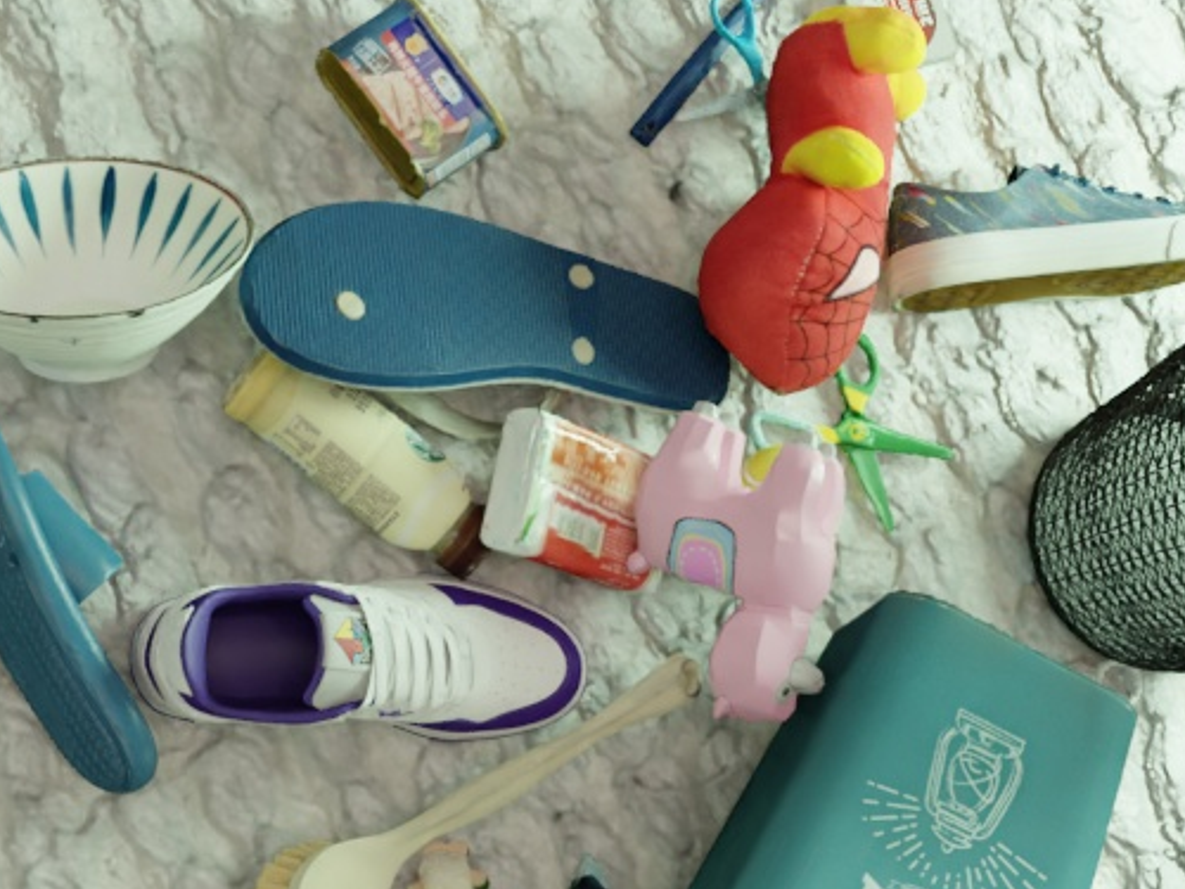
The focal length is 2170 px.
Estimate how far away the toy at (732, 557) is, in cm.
115.3
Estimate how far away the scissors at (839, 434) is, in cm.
126.2
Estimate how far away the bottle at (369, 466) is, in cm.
116.8
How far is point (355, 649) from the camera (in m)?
1.083
